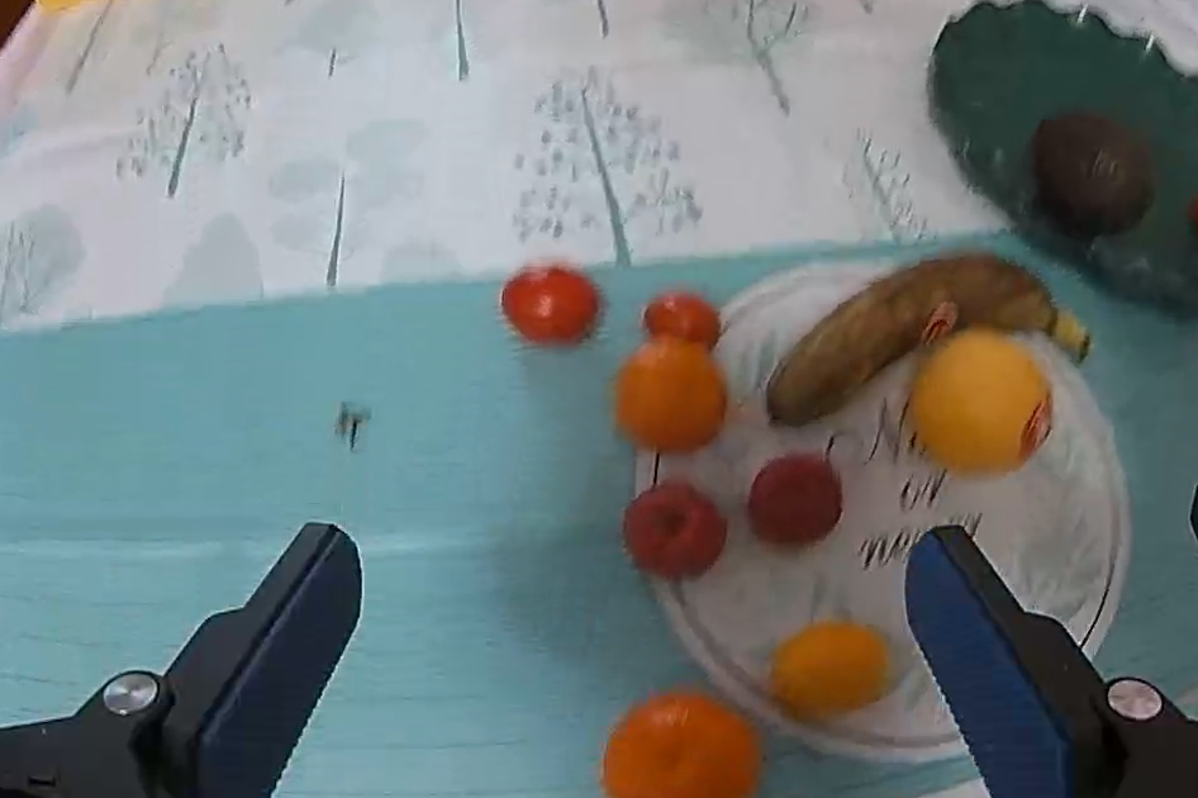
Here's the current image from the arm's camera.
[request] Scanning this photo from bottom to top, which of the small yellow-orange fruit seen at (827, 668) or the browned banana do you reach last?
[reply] the browned banana
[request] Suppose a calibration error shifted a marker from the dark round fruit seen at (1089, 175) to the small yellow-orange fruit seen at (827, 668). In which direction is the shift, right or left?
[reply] left
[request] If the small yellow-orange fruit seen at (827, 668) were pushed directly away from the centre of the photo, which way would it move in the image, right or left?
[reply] right
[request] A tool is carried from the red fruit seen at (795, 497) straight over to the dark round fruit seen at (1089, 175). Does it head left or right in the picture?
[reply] right
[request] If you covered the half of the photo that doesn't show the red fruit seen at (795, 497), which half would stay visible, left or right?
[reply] right
